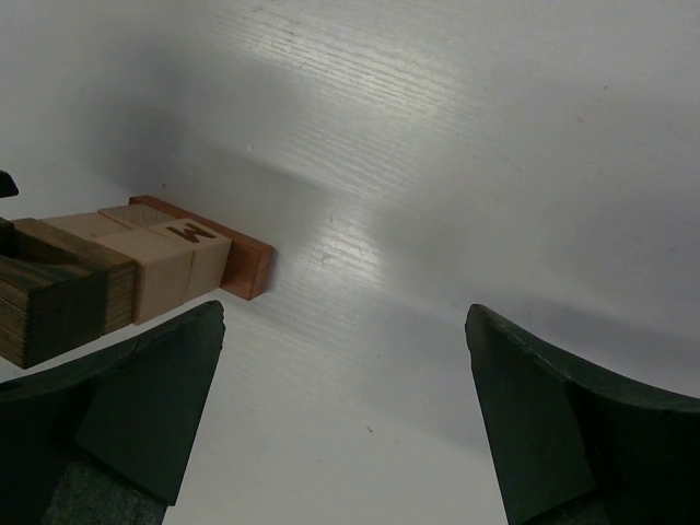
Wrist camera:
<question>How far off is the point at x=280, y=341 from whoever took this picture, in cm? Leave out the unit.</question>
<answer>24.8</answer>
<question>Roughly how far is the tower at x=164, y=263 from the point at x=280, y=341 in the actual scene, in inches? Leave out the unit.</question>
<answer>3.5</answer>
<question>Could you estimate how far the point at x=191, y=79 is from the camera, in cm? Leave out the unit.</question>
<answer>23.0</answer>
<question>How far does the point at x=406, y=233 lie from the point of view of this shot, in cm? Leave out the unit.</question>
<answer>21.1</answer>
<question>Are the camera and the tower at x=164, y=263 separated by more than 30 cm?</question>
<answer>no</answer>
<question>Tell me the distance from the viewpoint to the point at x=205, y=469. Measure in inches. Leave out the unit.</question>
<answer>11.5</answer>
